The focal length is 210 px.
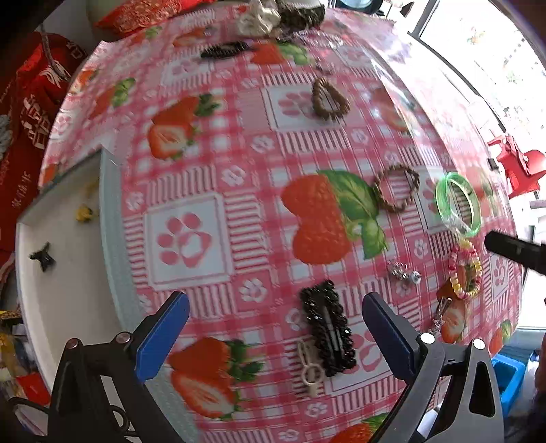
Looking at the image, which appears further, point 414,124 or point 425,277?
point 414,124

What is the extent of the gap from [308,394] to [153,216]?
0.665 feet

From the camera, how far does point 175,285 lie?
0.495 feet

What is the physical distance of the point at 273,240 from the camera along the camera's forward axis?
16.1 cm

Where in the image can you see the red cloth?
(32, 112)

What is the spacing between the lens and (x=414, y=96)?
8.29 inches

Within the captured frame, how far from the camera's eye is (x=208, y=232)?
160mm

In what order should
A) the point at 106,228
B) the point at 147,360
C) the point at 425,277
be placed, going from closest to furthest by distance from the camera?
1. the point at 147,360
2. the point at 106,228
3. the point at 425,277

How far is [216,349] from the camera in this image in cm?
14.3

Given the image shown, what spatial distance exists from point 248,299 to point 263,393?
0.281 feet

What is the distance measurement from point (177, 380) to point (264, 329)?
0.311ft

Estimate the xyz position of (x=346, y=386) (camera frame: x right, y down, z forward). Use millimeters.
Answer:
(62, 135, 140)

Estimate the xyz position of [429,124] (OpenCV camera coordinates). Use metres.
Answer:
(0.208, -0.147, 0.200)

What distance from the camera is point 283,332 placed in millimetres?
148

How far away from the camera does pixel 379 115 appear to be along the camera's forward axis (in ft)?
0.64

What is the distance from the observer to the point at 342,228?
16.6cm

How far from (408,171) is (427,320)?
0.493ft

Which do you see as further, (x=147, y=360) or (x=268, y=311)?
(x=268, y=311)
